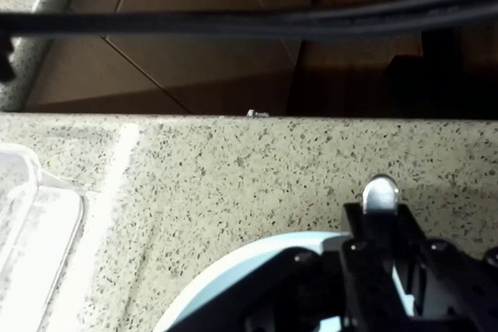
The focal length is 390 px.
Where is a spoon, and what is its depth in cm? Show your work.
Pixel: (380, 195)
Edge pixels: (380, 175), (380, 212)
Apparent size = 212 - 175 = 37 px
Physical size ≈ 1.5 cm
Distance from the camera = focal length * physical size / apparent size = 390 * 1.5 / 37 = 15.8 cm
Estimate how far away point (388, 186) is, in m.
0.155
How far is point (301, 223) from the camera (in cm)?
28.4
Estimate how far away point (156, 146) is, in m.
0.351
